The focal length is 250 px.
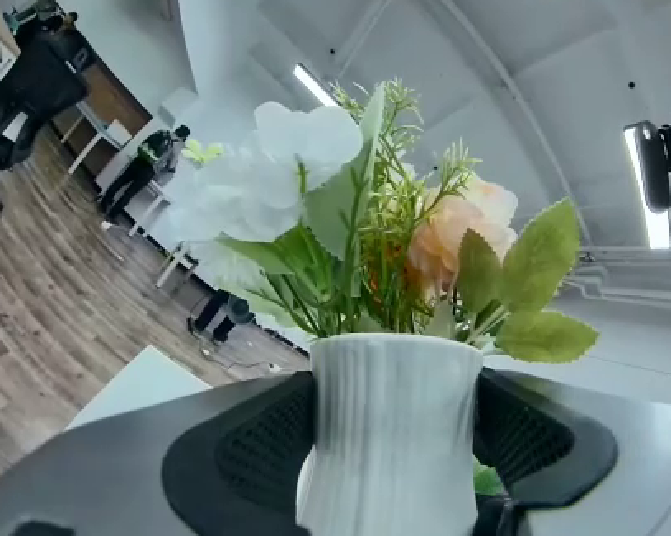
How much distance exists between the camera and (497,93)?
5.737 ft

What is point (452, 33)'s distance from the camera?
1.56m

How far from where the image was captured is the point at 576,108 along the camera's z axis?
129.7cm

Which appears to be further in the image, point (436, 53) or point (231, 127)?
point (231, 127)

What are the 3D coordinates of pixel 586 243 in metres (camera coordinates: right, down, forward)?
(3.221, -0.261, 2.204)

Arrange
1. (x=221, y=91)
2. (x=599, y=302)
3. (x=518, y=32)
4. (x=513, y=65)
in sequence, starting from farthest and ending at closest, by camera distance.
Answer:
(x=221, y=91)
(x=599, y=302)
(x=513, y=65)
(x=518, y=32)

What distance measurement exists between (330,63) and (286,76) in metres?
1.03

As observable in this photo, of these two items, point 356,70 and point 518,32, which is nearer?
point 518,32

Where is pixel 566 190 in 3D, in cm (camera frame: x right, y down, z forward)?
(252.2, -84.1, 192.0)

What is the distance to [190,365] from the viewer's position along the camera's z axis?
1.91 metres

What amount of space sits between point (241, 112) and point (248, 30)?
1.32 m

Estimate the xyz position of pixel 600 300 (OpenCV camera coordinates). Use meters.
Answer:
(3.629, 0.576, 2.251)

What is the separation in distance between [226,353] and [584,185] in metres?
4.33

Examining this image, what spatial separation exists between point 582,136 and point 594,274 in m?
1.71

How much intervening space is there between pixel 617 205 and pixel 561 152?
36.84 inches

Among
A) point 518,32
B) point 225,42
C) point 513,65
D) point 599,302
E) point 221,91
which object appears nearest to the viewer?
point 518,32

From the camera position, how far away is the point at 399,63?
2233 mm

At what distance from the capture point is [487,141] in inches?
91.26

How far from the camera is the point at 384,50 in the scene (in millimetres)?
2191

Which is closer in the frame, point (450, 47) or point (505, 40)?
point (505, 40)

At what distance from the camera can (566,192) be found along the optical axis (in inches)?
78.08

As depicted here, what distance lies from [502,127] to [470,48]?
3.003 feet

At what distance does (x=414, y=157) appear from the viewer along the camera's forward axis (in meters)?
3.37
